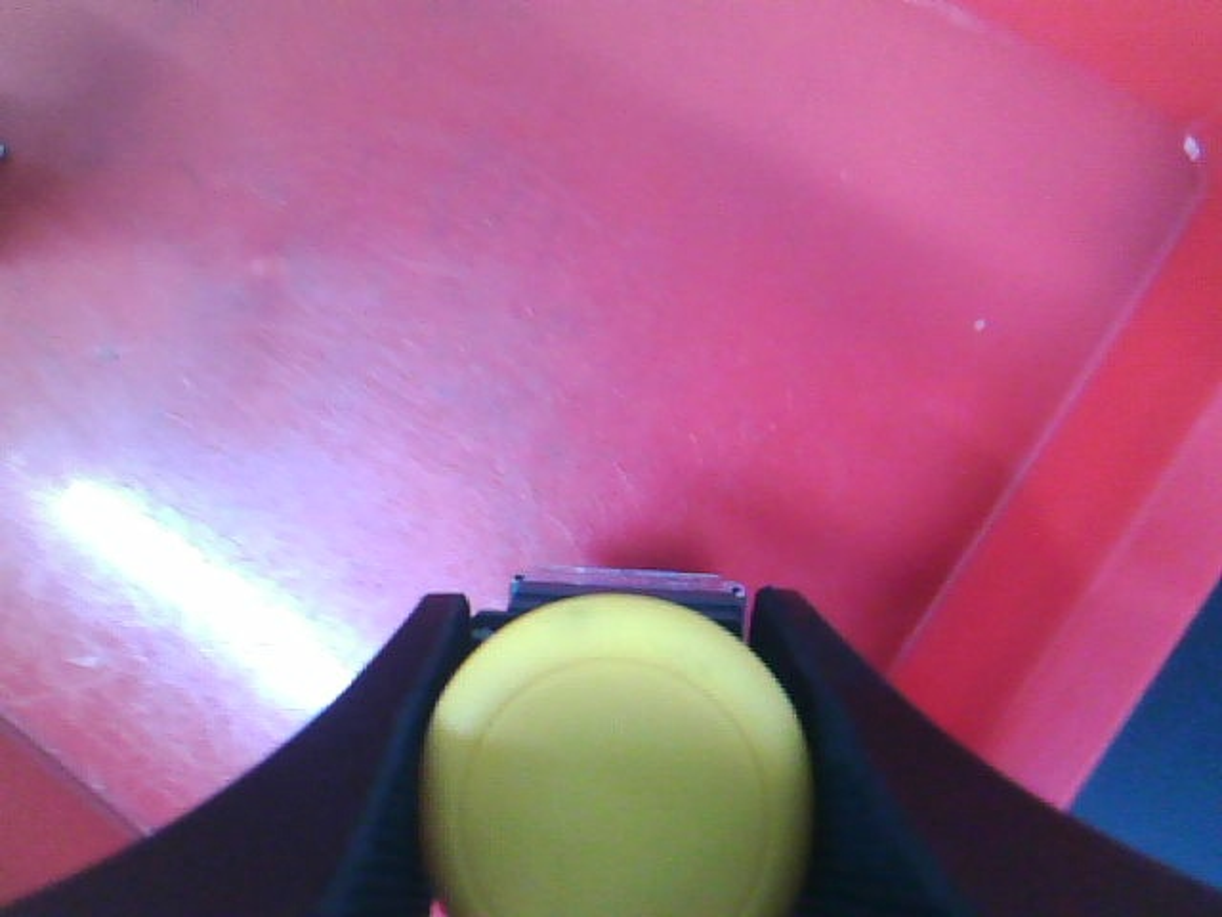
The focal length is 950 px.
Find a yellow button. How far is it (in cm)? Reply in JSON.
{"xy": [617, 763], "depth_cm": 9.4}
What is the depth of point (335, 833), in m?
0.069
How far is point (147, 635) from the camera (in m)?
0.197
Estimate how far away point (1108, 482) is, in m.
0.156
